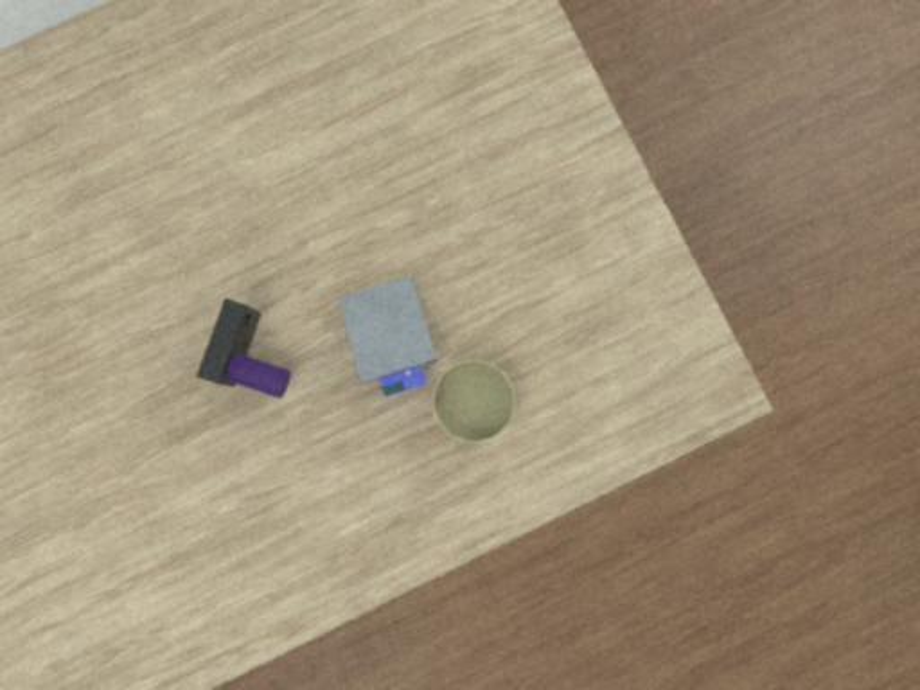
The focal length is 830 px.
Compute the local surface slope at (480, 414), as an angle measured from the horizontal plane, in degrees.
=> 0 degrees.
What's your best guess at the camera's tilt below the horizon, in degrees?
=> 84 degrees.
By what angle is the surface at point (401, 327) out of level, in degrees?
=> 18 degrees.
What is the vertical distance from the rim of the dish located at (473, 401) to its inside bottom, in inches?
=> 1.5 in.
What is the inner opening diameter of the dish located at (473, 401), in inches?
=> 3.8 in.
